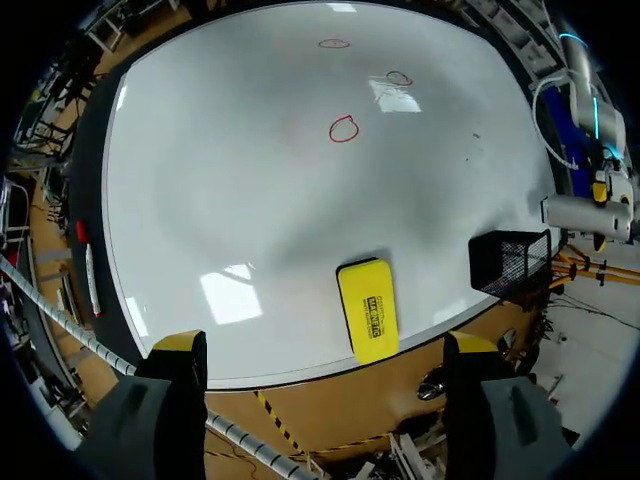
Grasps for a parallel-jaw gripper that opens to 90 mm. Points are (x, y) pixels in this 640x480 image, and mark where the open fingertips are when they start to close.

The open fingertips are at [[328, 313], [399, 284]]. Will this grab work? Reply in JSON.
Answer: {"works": true}

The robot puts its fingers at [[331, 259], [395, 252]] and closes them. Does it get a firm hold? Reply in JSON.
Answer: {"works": false, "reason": "slips"}

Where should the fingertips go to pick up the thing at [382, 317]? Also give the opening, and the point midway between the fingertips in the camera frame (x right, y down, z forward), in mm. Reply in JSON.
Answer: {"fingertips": [[334, 319], [397, 301]], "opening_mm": 72, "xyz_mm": [44, 70, 215]}

